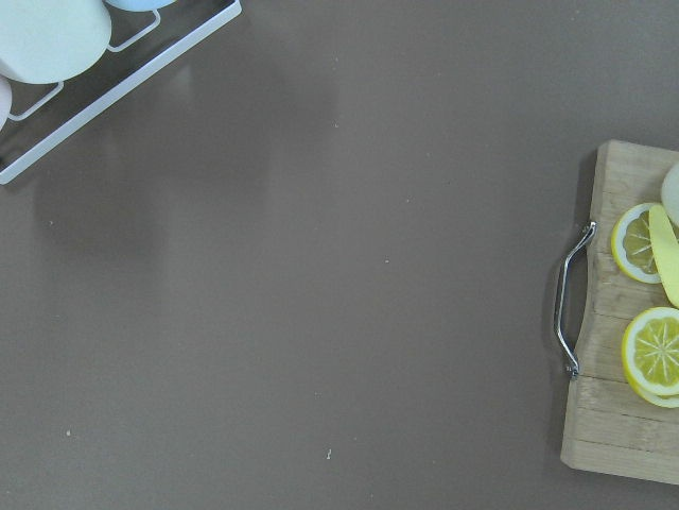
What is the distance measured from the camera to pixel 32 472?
0.345 meters

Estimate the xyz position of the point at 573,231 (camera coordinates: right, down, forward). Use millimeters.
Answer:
(174, -20, 369)

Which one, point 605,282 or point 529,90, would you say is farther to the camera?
point 529,90

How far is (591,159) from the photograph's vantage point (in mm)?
374

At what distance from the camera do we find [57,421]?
34.9 cm

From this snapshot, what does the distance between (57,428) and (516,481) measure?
32.8cm

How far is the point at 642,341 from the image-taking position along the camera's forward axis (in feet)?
1.097

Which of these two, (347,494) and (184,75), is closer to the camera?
(347,494)

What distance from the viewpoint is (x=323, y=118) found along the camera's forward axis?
1.218 ft

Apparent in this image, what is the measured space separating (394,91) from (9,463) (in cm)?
38.6

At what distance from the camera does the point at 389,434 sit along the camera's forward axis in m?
0.353

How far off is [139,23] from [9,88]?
0.123 m

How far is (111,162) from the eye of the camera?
1.198 feet

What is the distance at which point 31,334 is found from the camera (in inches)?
13.91

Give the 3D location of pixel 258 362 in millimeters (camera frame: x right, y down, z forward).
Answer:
(-59, 75, 355)

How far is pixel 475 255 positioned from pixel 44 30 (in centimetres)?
30.3

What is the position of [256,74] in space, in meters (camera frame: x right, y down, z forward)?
(-0.063, -0.138, 0.373)

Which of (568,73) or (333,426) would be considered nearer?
(333,426)

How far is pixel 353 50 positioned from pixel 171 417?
0.302m

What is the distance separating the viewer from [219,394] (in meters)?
0.353

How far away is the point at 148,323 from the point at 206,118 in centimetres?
15.7
